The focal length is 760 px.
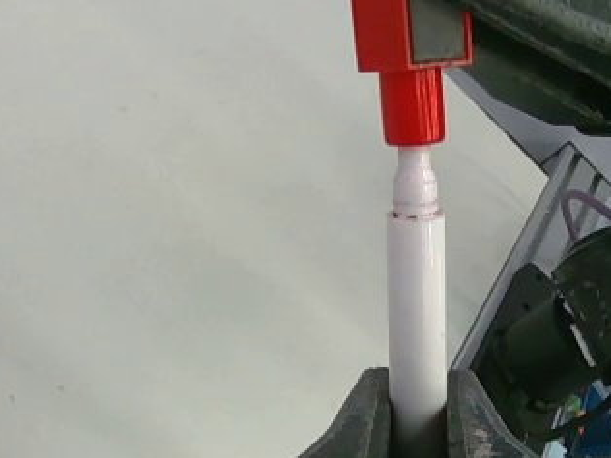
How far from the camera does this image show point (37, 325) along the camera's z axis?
14.40 inches

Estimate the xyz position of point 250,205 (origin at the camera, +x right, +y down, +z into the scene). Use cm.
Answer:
(-3.2, -1.3, 47.3)

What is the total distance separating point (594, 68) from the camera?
0.113 m

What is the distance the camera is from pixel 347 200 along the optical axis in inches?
20.46

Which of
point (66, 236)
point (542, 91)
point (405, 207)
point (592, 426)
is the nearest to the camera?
point (405, 207)

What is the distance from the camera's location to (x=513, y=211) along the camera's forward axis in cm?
62.1

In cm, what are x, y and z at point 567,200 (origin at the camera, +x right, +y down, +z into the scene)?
(24.0, -2.7, 66.9)

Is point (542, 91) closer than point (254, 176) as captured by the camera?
Yes

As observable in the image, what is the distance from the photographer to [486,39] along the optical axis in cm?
11.2

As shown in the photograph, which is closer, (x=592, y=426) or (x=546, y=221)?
(x=592, y=426)

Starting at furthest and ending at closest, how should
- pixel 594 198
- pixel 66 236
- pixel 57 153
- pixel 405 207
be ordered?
pixel 594 198, pixel 57 153, pixel 66 236, pixel 405 207

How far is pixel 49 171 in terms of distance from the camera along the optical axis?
0.417 m

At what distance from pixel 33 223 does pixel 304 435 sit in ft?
0.565

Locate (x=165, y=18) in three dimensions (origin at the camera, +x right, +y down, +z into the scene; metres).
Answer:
(-0.089, -0.137, 0.529)

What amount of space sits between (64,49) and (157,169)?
89 mm

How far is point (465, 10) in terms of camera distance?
3.97 inches

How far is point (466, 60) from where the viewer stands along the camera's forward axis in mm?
103

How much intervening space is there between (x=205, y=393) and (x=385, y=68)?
31.0 centimetres

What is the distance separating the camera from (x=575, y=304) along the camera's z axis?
1.377 ft

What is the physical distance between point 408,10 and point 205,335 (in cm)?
32.7

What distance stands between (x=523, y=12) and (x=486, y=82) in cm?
3.2

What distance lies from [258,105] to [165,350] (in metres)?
0.203
